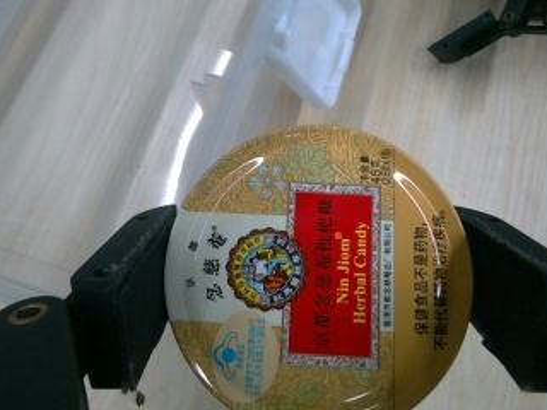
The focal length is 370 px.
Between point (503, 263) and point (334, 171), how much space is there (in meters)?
0.041

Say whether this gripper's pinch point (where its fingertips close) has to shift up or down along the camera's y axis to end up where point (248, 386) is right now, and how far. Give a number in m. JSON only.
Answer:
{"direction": "down", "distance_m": 0.032}

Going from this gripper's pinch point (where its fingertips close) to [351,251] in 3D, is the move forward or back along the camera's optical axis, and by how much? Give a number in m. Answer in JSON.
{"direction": "back", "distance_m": 0.032}

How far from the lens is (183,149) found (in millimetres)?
245

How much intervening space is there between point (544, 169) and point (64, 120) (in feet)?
1.052

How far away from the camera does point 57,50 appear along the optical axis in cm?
26.8

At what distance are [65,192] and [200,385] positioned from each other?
14.7cm

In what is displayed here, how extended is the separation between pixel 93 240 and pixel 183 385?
4.05 inches

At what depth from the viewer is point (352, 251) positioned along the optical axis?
81mm

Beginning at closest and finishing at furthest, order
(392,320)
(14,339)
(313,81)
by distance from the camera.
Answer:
(14,339) < (392,320) < (313,81)

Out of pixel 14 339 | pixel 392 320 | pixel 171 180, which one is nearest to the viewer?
pixel 14 339

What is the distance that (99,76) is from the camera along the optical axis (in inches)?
10.27

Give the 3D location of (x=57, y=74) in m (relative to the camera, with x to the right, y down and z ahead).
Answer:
(-0.153, -0.093, 0.262)

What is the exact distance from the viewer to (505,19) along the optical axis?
8.49 inches

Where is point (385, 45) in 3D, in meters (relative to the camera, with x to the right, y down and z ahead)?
(0.081, -0.115, 0.264)

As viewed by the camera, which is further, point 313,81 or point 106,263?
point 313,81

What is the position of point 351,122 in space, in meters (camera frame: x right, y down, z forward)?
(0.052, -0.056, 0.248)

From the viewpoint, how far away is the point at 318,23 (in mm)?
188

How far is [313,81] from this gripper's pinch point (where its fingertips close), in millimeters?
96

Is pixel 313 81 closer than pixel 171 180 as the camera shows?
Yes

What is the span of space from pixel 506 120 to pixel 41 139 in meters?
0.313

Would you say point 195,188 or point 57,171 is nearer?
point 195,188

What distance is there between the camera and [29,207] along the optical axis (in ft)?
0.775

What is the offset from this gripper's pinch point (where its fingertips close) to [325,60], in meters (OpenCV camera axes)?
(0.015, -0.081, 0.077)

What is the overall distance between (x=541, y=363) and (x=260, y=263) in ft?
0.186

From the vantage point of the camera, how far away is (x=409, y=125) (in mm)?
247

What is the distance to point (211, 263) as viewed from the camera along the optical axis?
0.082 m
